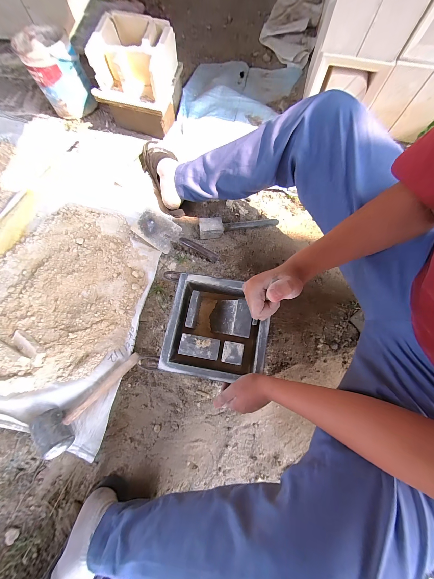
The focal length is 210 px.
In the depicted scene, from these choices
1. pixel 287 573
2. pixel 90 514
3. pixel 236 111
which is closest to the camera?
pixel 287 573

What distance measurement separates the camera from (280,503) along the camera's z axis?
0.998ft

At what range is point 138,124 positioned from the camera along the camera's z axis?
0.79 meters

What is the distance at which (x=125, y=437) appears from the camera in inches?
22.18

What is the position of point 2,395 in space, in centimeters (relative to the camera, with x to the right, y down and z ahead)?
(-55.6, 27.7, 55.8)

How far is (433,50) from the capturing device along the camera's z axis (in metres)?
0.59

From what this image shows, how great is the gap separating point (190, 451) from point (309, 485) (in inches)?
13.98

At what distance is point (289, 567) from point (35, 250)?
0.90 m

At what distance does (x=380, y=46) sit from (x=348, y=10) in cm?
13.0

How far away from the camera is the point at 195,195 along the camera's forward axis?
26.23 inches

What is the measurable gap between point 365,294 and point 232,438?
0.49 m

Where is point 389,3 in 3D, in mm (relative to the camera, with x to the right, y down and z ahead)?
(415, -686, 519)

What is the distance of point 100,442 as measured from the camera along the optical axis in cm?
54.4

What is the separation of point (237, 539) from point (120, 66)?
1137mm

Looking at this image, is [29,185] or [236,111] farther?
[236,111]

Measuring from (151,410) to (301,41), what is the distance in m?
1.53

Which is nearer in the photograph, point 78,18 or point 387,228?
point 387,228

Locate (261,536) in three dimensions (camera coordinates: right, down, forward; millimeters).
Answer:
(62, 336, 280)

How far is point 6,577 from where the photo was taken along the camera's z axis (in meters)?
0.47

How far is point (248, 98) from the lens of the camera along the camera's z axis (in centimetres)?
83.5

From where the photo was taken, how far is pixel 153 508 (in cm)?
41.5

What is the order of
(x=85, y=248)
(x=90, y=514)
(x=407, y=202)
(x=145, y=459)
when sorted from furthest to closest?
(x=85, y=248) > (x=145, y=459) > (x=90, y=514) > (x=407, y=202)

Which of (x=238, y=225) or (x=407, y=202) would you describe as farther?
(x=238, y=225)
